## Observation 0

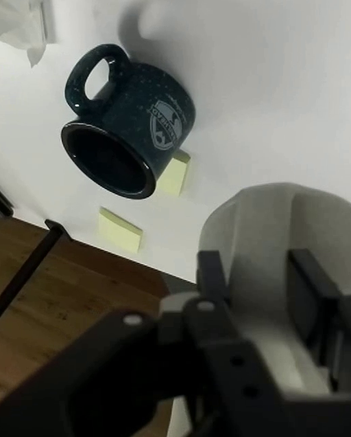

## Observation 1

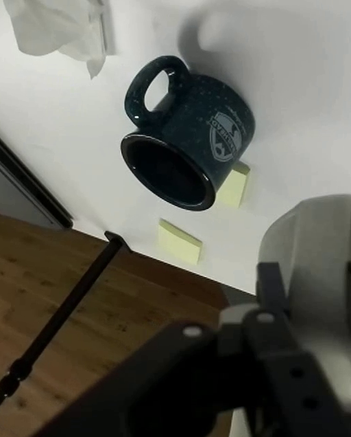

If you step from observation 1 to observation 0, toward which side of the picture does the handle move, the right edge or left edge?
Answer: left edge
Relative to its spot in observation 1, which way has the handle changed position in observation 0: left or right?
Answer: left
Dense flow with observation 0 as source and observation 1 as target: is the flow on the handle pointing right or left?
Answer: right
